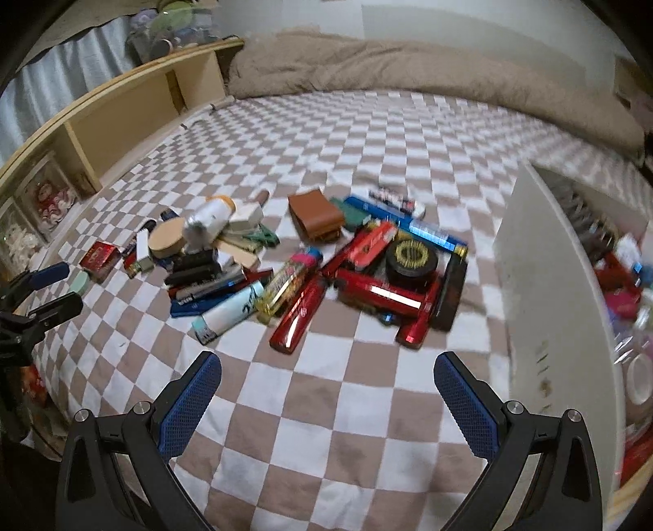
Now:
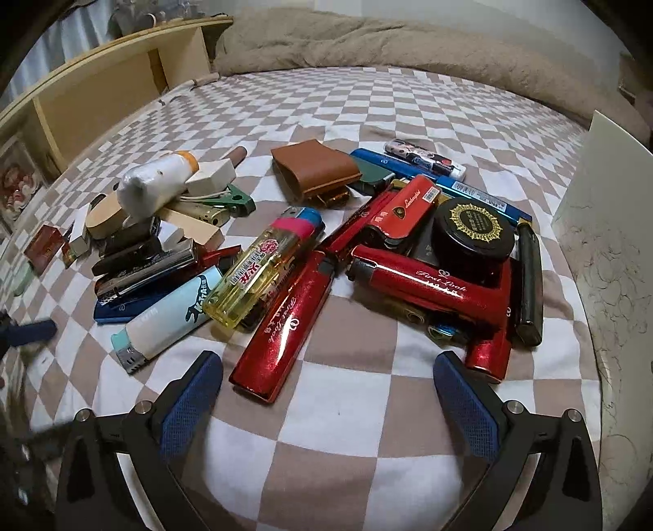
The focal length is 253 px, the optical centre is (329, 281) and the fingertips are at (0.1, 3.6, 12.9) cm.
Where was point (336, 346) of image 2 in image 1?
[325, 325]
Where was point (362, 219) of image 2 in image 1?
[344, 252]
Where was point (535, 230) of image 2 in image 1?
[467, 254]
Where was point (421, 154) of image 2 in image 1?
[393, 198]
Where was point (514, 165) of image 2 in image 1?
[473, 197]
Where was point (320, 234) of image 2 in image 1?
[320, 261]
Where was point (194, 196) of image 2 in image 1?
[235, 230]
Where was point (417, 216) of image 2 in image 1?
[377, 251]
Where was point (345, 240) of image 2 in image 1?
[334, 266]
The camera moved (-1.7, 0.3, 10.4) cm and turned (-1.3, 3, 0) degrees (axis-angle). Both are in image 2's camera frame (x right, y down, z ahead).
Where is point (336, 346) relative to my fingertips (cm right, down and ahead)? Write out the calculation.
Match in image 1: (325, 325)
Lens distortion: small
Corrected for the turn = (325, 325) rotated by (1.3, -3, 0) degrees = (312, 319)
Parallax in y = 319 - 346 = -27 px
Pixels from centre = 319 - 281 = 38 px
Depth = (focal length * move down - pixels from centre * move ahead) / parallax = (253 * 0.3 - 38 * 10.4) / (-27) = (75.9 - 395.2) / (-27) = -319.3 / (-27) = 11.8 cm
Right of the camera = (x - centre x) * depth / focal length = (336 - 329) * 11.8 / 253 = 0.3 cm
Down from the camera = (y - centre y) * depth / focal length = (346 - 281) * 11.8 / 253 = 3.0 cm
Offset = (right, down, depth) - fingertips = (0.3, 3.0, 11.8) - (0.1, 3.6, 12.9) = (0.2, -0.6, -1.1) cm
Is that point where the fingertips would close? yes
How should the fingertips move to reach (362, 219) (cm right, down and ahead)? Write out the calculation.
Match in image 1: (344, 252)
Lens distortion: small
Corrected for the turn = (344, 252) rotated by (1.3, -3, 0) degrees = (331, 246)
Parallax in x = 331 - 362 = -31 px
Pixels from centre = 331 - 329 = 2 px
Depth = (focal length * move right - pixels from centre * move ahead) / parallax = (253 * (-1.7) - 2 * 10.4) / (-31) = (-430.1 - 20.8) / (-31) = -450.9 / (-31) = 14.5 cm
Right of the camera ~ 2.0 cm
Down from the camera ~ -3.7 cm
Offset = (right, down, depth) - fingertips = (2.0, -3.7, 14.5) - (0.1, 3.6, 12.9) = (1.9, -7.3, 1.6) cm
Is that point where the fingertips would close? no
